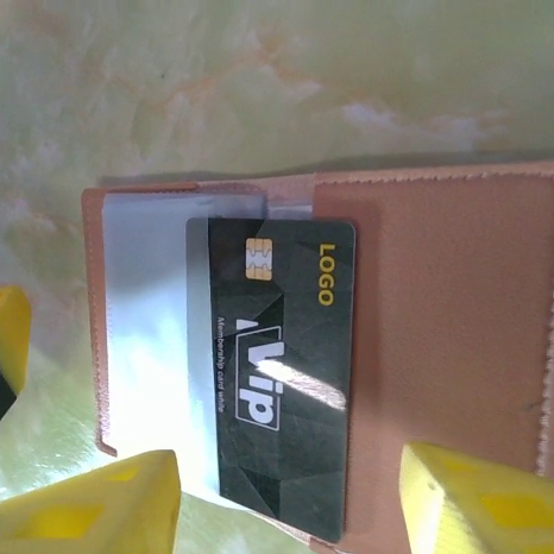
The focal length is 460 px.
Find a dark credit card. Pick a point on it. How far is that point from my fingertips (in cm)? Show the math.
Where the fingertips would meet: pixel (289, 467), depth ≈ 9.3 cm
Dark credit card: pixel (281, 272), depth ≈ 12.5 cm
Forward = object depth − fingertip depth = 12.5 − 9.3 = 3.2 cm
Right of the fingertips ≈ -0.2 cm
Down from the fingertips ≈ -4.0 cm
Distance = √(forward² + right² + down²) = √(3.2² + (-0.2)² + (-4.0)²) = 5.1 cm
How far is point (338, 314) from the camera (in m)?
0.12
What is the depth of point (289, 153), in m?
0.13
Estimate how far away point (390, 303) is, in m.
0.12
